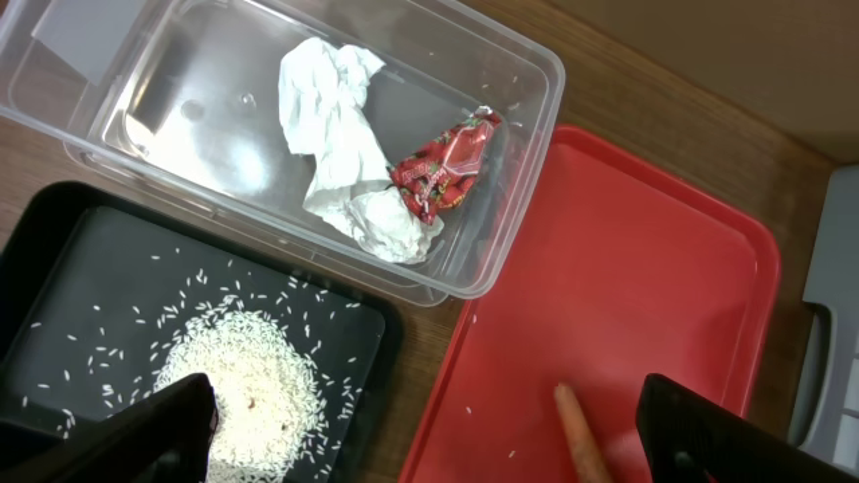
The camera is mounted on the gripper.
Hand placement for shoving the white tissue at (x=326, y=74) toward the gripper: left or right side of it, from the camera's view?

left

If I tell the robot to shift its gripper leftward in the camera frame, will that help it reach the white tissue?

yes

